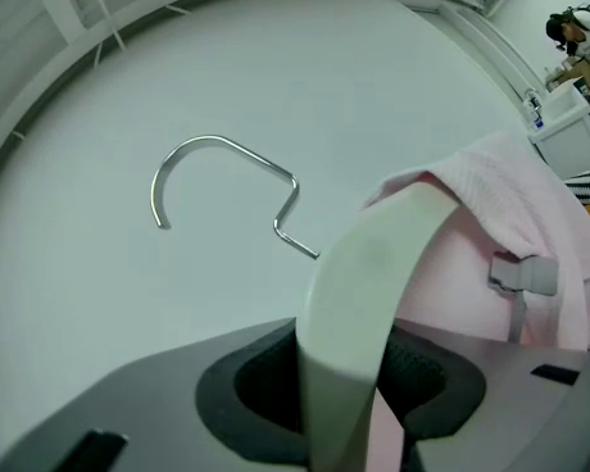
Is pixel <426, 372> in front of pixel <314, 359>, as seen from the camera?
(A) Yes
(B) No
A
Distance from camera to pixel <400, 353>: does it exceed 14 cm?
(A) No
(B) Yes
A
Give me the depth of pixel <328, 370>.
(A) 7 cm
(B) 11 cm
A
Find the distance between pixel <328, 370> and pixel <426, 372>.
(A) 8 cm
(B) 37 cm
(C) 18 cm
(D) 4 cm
D
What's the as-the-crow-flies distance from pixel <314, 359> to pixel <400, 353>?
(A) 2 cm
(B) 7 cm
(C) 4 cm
C
